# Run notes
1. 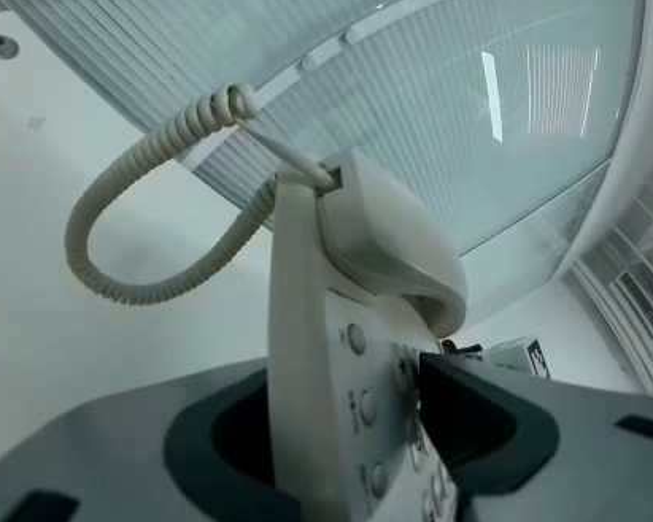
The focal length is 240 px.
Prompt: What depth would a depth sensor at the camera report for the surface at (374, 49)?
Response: 0.341 m

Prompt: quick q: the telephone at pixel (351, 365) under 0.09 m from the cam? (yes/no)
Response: yes

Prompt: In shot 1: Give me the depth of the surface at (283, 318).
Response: 0.063 m

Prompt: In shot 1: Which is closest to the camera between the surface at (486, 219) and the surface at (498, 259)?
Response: the surface at (486, 219)

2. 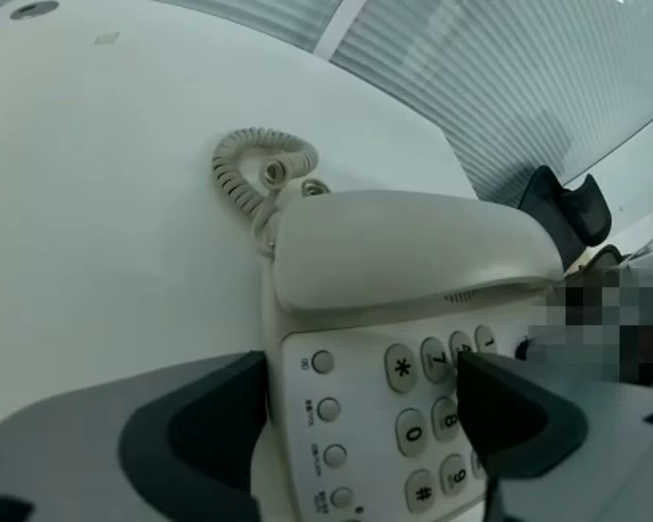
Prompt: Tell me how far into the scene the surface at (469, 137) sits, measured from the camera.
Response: 0.495 m

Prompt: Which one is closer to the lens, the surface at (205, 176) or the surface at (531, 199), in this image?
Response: the surface at (205, 176)

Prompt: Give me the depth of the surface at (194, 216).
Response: 0.132 m

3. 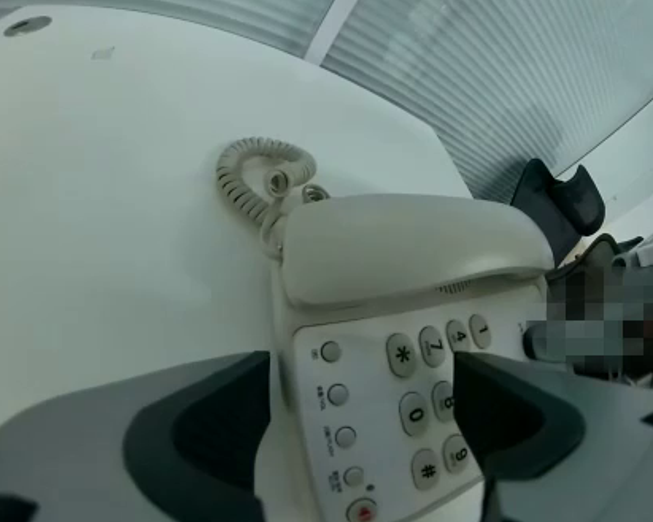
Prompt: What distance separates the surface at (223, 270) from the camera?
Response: 0.135 m

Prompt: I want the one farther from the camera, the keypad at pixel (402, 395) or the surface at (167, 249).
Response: the surface at (167, 249)

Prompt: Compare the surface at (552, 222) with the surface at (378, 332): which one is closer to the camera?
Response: the surface at (378, 332)

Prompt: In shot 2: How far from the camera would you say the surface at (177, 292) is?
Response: 0.113 m

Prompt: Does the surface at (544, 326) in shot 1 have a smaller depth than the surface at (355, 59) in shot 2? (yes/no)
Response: no

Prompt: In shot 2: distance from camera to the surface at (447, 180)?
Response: 0.315 m

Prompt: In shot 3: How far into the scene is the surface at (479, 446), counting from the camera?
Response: 0.060 m

